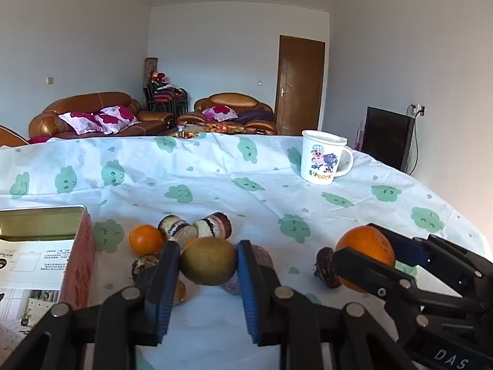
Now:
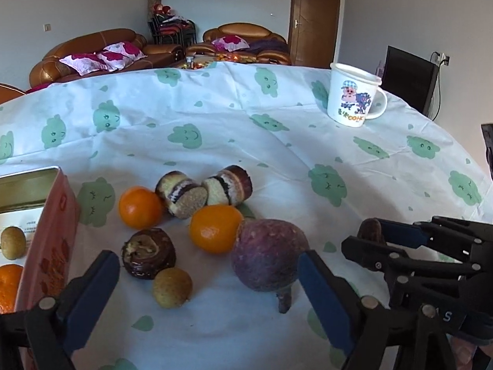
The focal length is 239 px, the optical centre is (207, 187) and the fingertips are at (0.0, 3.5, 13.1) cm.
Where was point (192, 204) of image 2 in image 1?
[185, 238]
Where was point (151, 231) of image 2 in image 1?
[154, 254]
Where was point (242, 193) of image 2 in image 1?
[223, 232]
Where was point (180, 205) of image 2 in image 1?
[177, 238]
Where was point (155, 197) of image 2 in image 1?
[157, 232]
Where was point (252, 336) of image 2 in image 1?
[231, 327]
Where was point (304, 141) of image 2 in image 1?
[277, 197]
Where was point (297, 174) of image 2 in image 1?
[268, 221]
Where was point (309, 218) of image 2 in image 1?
[276, 251]
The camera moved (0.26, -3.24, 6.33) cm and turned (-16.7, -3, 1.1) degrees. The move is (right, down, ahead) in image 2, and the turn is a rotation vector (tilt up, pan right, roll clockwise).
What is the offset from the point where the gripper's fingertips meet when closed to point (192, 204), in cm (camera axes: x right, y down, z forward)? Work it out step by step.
In image 1: (185, 238)
Lens distortion: small
Corrected for the turn = (185, 238) rotated by (16.7, 3, -1.1) degrees = (198, 168)
Disparity in y = 168 − 204 = -36 px
Pixels from centre = 168 − 187 = -19 px
Depth = (focal length × move down − pixels from centre × move ahead) / disparity = (239 × (-3.24) − (-19) × 6.33) / (-36) = (-774.36 − (-120.27)) / (-36) = -654.09 / (-36) = 18.2 cm
Right of the camera = (x − centre x) × depth / focal length = (192 − 207) × 18.2 / 239 = -1.1 cm
Down from the camera = (y − centre y) × depth / focal length = (204 − 187) × 18.2 / 239 = 1.3 cm
Offset = (right, down, depth) − fingertips = (-1.1, 1.3, 18.2) − (0.0, 3.5, 13.1) = (-1.1, -2.2, 5.1) cm
If I closed now, would that point be between the fingertips? no
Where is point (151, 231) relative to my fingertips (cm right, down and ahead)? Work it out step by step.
In image 1: (154, 254)
Lens distortion: small
Corrected for the turn = (154, 254) rotated by (16.7, 3, -1.1) degrees = (169, 183)
Disparity in y = 183 − 231 = -48 px
Pixels from centre = 183 − 187 = -4 px
Depth = (focal length × move down − pixels from centre × move ahead) / disparity = (239 × (-3.24) − (-4) × 6.33) / (-48) = (-774.36 − (-25.32)) / (-48) = -749.04 / (-48) = 15.6 cm
Right of the camera ≈ -3.8 cm
Down from the camera ≈ 3.0 cm
Offset = (right, down, depth) − fingertips = (-3.8, 3.0, 15.6) − (0.0, 3.5, 13.1) = (-3.8, -0.5, 2.5) cm
If I closed now, would that point be between the fingertips? no
